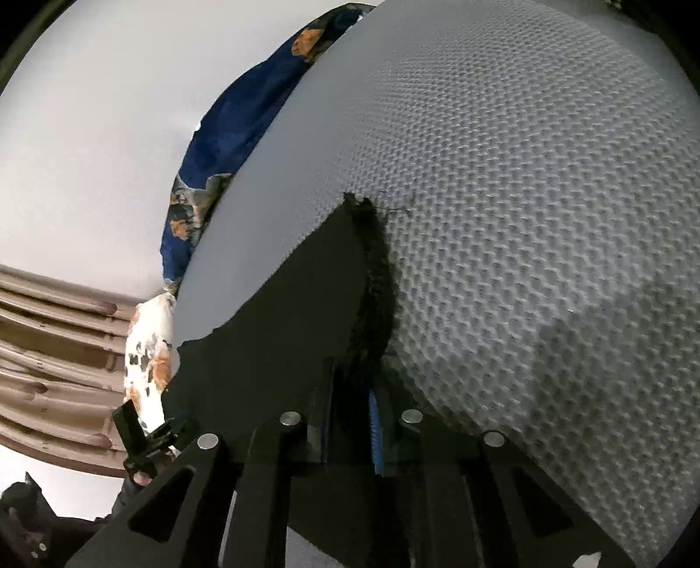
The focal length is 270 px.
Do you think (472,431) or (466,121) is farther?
(466,121)

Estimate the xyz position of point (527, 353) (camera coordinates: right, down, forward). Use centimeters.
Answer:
(5.6, 1.8, 7.0)

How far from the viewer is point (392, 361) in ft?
0.36

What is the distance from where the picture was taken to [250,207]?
31.4cm

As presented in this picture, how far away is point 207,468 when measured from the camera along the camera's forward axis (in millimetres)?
53

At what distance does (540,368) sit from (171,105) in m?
0.67

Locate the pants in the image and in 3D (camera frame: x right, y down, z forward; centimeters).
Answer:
(280, 331), at (-4.5, 2.4, 17.4)

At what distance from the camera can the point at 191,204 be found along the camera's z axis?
0.52 m

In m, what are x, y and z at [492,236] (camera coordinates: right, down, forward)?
(0.052, -0.022, 0.086)

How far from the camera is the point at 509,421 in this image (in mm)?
68

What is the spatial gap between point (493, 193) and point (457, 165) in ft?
0.08

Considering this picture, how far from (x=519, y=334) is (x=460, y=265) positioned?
3.4cm

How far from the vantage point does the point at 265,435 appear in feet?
0.23

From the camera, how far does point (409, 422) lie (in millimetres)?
73

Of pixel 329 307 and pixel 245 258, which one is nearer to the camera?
pixel 329 307

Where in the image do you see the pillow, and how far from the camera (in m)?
(228, 153), 0.409 m

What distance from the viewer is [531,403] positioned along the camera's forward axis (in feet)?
0.21

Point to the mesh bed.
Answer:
(525, 218)

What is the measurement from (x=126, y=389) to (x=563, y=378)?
1370 millimetres

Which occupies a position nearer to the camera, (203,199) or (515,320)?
(515,320)
